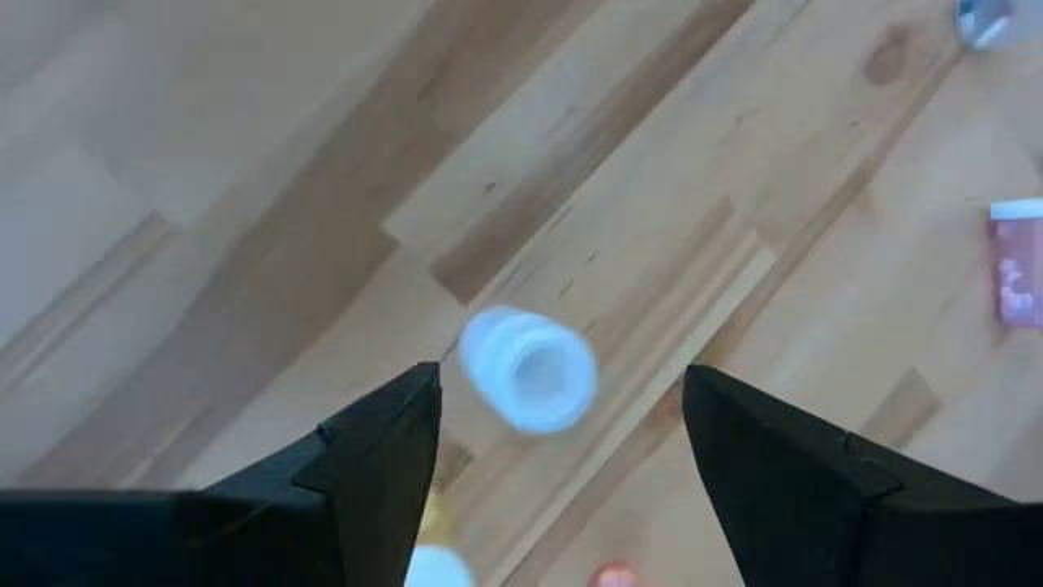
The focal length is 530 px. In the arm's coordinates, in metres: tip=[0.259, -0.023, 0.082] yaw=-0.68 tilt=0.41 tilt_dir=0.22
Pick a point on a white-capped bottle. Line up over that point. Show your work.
White-capped bottle: pixel (528, 370)
Where the gripper would land: (528, 364)
Gap right in the image ≈ 0.000 m
Gap up in the image ≈ -0.001 m
Image right, in the arm's axes = (cos(yaw), sin(yaw)) = (cos(-0.68), sin(-0.68)) = (0.778, -0.629)
Image up, in the arm's axes = (-sin(yaw), cos(yaw)) = (0.629, 0.778)
Move = gap right * image right + gap up * image up = 0.000 * (0.778, -0.629) + (-0.001) * (0.629, 0.778) = (-0.001, -0.001) m
Goal = tip + move = (0.259, -0.023) + (-0.001, -0.001) = (0.258, -0.024) m
Distance to move = sqrt((-0.001)^2 + (-0.001)^2) = 0.001 m
Lined up to begin with (within 0.02 m)? 0.001 < 0.02, so yes
